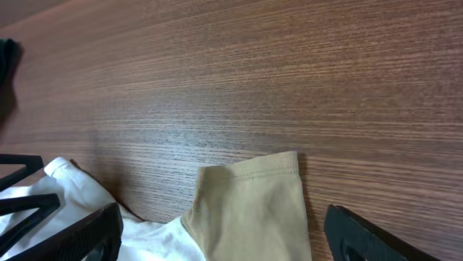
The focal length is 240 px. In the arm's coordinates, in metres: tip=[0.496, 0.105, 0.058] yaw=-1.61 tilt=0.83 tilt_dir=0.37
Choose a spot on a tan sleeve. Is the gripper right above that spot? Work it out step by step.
Tan sleeve: pixel (244, 220)
Going straight down, the gripper lands at: (269, 212)
Error right in the picture: about -0.018 m
Error up in the picture: about -0.005 m
Picture right, in the arm's axes = (cos(yaw), sin(yaw)) = (cos(-1.61), sin(-1.61)) = (-0.039, -0.999)
Picture up, in the arm's axes = (-sin(yaw), cos(yaw)) = (0.999, -0.039)
Move = error right * picture right + error up * picture up = -0.018 * (-0.039, -0.999) + (-0.005) * (0.999, -0.039) = (-0.004, 0.018) m
New position = tip + move = (0.496, 0.105) + (-0.004, 0.018) = (0.492, 0.123) m
Length of the move = sqrt((-0.004)^2 + 0.018^2) = 0.018 m
Lined up (within 0.02 m)? 0.018 < 0.02, so yes
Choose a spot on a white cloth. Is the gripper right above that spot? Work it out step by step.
White cloth: pixel (155, 241)
Going straight down, the gripper lands at: (269, 212)
Error right in the picture: about -0.088 m
Error up in the picture: about -0.022 m
Picture right, in the arm's axes = (cos(yaw), sin(yaw)) = (cos(-1.61), sin(-1.61)) = (-0.039, -0.999)
Picture up, in the arm's axes = (-sin(yaw), cos(yaw)) = (0.999, -0.039)
Move = error right * picture right + error up * picture up = -0.088 * (-0.039, -0.999) + (-0.022) * (0.999, -0.039) = (-0.019, 0.089) m
New position = tip + move = (0.496, 0.105) + (-0.019, 0.089) = (0.477, 0.194) m
Length of the move = sqrt((-0.019)^2 + 0.089^2) = 0.091 m
Lined up (within 0.02 m)? 0.091 >= 0.02, so no
